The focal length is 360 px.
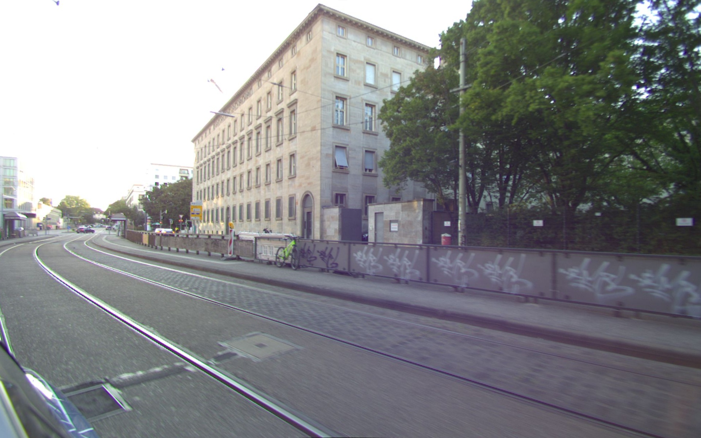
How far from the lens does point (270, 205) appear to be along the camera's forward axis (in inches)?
1627

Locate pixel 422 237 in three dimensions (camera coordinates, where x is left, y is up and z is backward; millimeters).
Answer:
(-4519, -1133, -21315)

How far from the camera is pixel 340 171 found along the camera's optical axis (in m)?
32.6

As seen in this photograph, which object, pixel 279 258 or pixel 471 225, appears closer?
pixel 279 258

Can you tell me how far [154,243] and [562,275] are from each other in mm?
23111

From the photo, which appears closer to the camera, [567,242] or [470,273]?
[470,273]

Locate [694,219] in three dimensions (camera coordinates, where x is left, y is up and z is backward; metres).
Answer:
(-11.74, -0.05, -12.23)

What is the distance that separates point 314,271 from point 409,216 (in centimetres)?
1265

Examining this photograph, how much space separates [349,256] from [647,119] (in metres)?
18.0

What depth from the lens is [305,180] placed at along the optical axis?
33881 millimetres

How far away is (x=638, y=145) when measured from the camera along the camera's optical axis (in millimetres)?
15802

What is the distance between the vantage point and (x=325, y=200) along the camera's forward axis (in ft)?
104

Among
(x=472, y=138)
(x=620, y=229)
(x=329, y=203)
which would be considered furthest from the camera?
(x=329, y=203)

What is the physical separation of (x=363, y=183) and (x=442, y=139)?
1557 cm

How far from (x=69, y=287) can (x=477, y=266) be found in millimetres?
9620

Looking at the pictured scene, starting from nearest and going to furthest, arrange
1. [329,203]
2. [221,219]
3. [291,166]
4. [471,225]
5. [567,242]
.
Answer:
1. [567,242]
2. [471,225]
3. [329,203]
4. [291,166]
5. [221,219]

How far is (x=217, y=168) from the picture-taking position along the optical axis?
6252 centimetres

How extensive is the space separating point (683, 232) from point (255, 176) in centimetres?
4076

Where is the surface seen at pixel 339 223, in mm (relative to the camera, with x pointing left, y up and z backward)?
(450, -421, -29627)

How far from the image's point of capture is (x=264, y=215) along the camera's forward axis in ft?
141

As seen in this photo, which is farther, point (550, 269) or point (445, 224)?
point (445, 224)

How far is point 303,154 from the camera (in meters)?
34.5

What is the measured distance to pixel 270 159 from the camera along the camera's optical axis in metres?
41.6
